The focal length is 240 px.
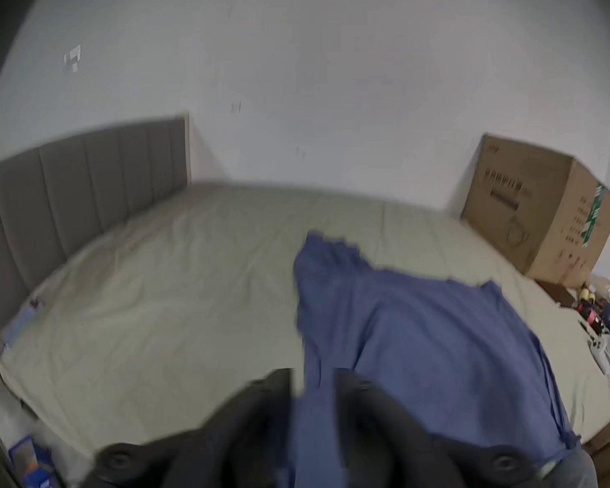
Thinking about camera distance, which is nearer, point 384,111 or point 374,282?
point 374,282

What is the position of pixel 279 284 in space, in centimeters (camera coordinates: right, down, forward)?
(-5.3, 8.2, 47.4)

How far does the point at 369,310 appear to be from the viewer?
40.9 cm

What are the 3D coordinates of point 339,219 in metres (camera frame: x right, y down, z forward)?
(0.118, -0.084, 0.814)

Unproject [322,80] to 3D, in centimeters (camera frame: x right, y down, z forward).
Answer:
(7.1, -75.5, 93.2)

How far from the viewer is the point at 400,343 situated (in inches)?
13.86

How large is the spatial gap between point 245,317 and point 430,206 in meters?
1.153

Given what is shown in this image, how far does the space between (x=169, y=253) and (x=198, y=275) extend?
0.138m

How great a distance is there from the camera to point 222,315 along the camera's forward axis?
15.08 inches

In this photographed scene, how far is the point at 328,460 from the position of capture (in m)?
0.189

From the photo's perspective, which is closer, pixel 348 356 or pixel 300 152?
pixel 348 356

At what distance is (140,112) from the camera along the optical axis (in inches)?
39.74

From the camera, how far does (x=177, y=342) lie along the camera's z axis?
318mm

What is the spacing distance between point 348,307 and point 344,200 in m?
0.701

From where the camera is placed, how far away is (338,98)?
38.12 inches

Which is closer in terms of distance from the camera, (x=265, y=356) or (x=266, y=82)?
(x=265, y=356)

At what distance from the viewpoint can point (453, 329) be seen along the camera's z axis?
386mm

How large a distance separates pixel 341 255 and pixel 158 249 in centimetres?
47.1

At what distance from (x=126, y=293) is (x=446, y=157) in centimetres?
137.0

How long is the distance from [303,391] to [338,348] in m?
0.090

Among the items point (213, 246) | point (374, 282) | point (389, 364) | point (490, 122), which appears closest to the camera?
point (389, 364)

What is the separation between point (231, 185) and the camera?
3.650 feet

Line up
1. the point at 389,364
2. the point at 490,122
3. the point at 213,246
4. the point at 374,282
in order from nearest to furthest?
the point at 389,364, the point at 374,282, the point at 213,246, the point at 490,122
